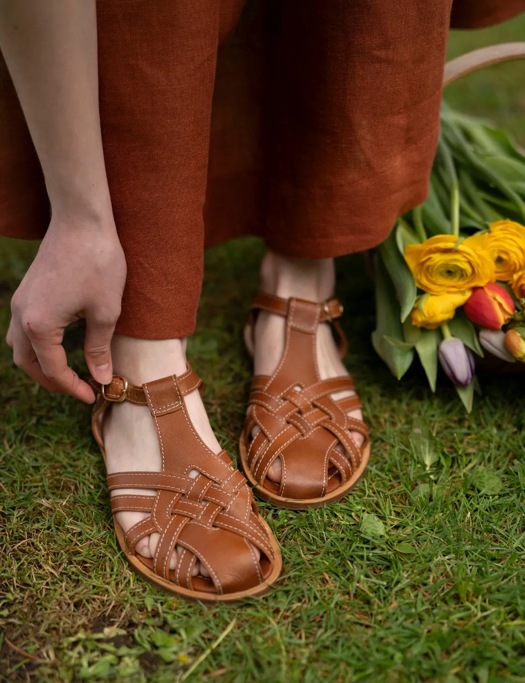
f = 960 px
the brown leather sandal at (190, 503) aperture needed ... 9 centimetres
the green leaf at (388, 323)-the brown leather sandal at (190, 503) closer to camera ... The brown leather sandal
